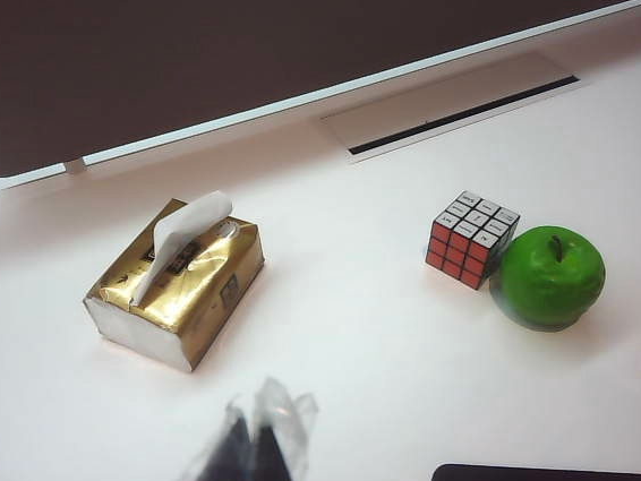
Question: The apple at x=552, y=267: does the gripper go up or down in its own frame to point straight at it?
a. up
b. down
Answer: b

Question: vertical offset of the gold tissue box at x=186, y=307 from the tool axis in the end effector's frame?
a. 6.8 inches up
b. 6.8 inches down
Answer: b

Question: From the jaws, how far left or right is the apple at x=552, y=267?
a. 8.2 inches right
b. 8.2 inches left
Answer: a

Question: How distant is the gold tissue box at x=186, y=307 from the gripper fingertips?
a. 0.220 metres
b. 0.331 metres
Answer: b

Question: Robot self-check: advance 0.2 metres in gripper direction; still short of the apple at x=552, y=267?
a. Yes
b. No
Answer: a

